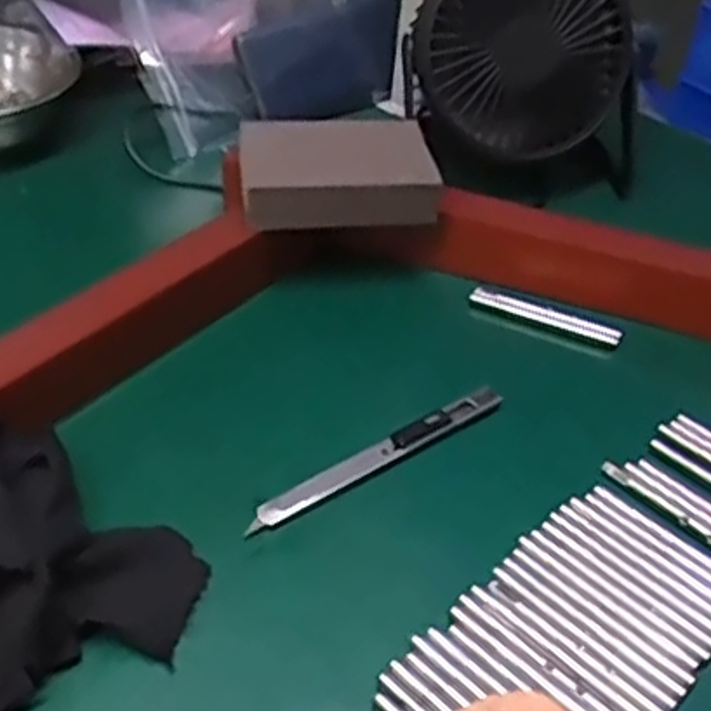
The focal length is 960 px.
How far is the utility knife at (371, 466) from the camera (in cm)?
41.2
